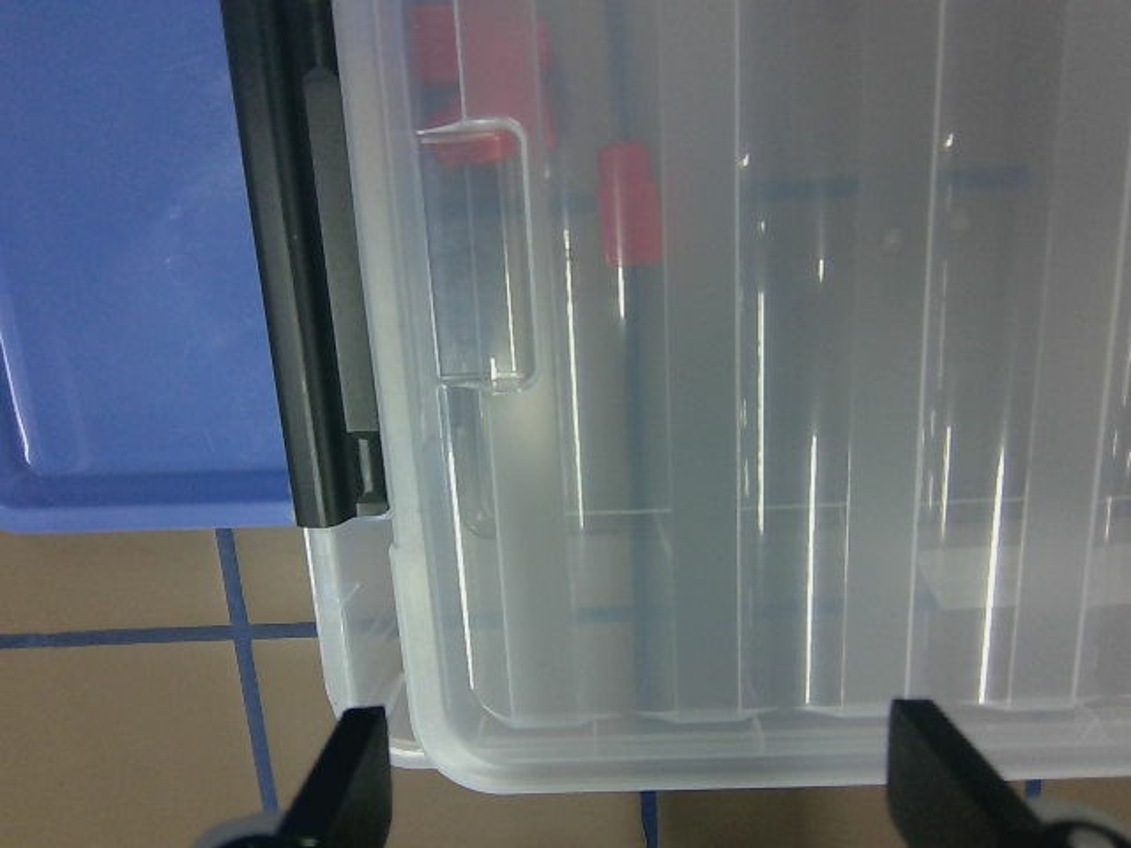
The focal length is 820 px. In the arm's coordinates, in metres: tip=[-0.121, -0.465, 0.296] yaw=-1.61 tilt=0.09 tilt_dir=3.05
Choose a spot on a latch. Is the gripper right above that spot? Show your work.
Latch: pixel (320, 354)
Spot straight below the gripper: (598, 420)
Gap right in the image: about -0.094 m
Gap up in the image: about 0.059 m
Image right, in the arm's axes = (cos(yaw), sin(yaw)) = (cos(-1.61), sin(-1.61)) = (-0.039, -0.999)
Image up, in the arm's axes = (-sin(yaw), cos(yaw)) = (0.999, -0.039)
Move = gap right * image right + gap up * image up = -0.094 * (-0.039, -0.999) + 0.059 * (0.999, -0.039) = (0.063, 0.092) m
Goal = tip + move = (-0.121, -0.465) + (0.063, 0.092) = (-0.058, -0.373) m
Distance to move = sqrt(0.063^2 + 0.092^2) = 0.112 m
Lined up (within 0.02 m)? 0.112 >= 0.02, so no
